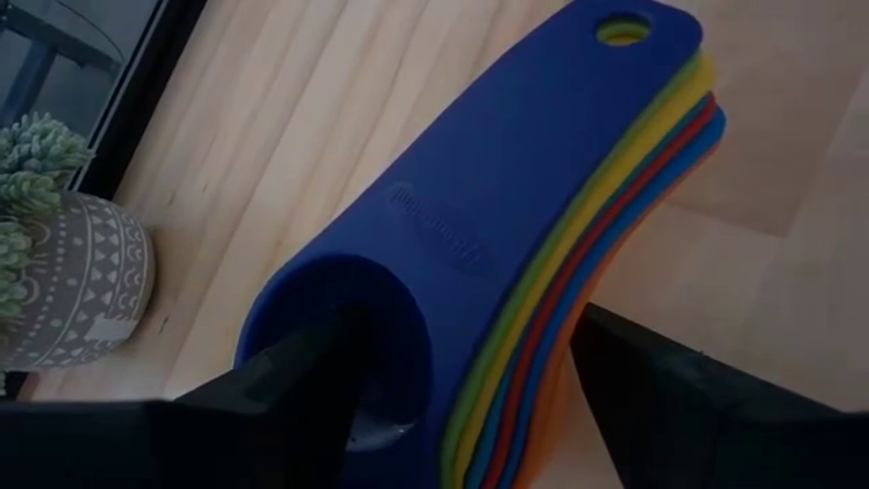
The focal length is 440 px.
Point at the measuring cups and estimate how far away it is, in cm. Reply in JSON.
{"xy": [545, 204], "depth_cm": 7.9}
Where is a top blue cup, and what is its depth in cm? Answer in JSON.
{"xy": [361, 326], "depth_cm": 9.5}
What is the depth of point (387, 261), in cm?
8.6
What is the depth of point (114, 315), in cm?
21.8
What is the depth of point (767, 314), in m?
0.117
